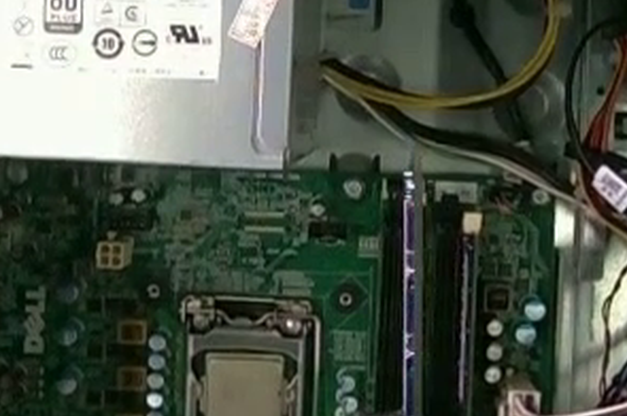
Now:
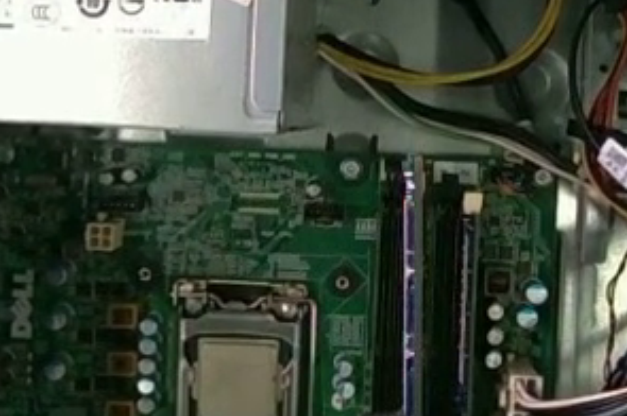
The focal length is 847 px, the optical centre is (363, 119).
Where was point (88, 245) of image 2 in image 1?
[98, 263]
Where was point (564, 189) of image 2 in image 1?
[561, 209]
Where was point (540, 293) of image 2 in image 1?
[539, 310]
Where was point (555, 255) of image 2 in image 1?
[553, 272]
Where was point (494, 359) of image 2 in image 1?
[493, 374]
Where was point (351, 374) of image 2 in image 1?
[354, 389]
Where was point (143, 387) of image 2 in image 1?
[152, 401]
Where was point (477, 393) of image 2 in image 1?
[476, 407]
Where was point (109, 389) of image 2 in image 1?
[119, 403]
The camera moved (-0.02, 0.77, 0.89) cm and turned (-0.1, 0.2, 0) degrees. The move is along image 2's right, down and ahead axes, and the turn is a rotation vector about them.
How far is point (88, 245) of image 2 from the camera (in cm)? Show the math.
Match in image 1: (98, 263)
Lens distortion: small
With the camera's turn undone = (98, 263) rotated by (0.1, -0.2, 0) degrees = (95, 262)
Shift in y = 262 - 245 = 17 px
Pixels from centre = 262 - 119 = 143 px
Depth = (focal length · move down - pixels from centre · move ahead) / shift = (847 · 0.77 - 143 · 0.89) / 17 = (652.19 - 127.27) / 17 = 524.92 / 17 = 30.9 cm
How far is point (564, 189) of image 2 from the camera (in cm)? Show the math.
Match in image 1: (561, 209)
Lens distortion: small
With the camera's turn undone = (561, 209) rotated by (0.1, -0.2, 0) degrees = (558, 207)
Shift in y = 207 - 189 = 18 px
Pixels from centre = 207 - 119 = 88 px
Depth = (focal length · move down - pixels from centre · move ahead) / shift = (847 · 0.77 - 88 · 0.89) / 18 = (652.19 - 78.32) / 18 = 573.87 / 18 = 31.9 cm
